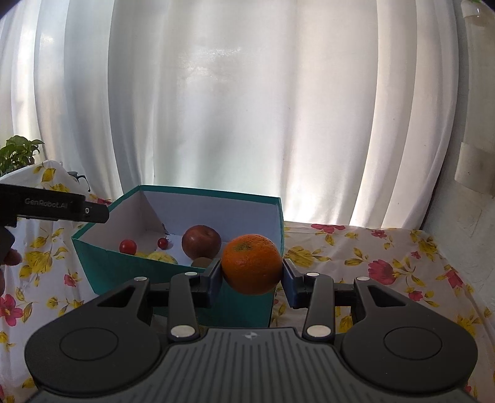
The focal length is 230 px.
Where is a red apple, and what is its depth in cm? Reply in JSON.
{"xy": [201, 241], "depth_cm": 37.6}
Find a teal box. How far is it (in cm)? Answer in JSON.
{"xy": [148, 213], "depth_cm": 45.2}
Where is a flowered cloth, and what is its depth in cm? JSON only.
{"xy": [406, 260], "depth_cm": 41.3}
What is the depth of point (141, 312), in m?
0.067
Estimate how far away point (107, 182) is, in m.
0.587
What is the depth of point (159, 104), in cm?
43.6
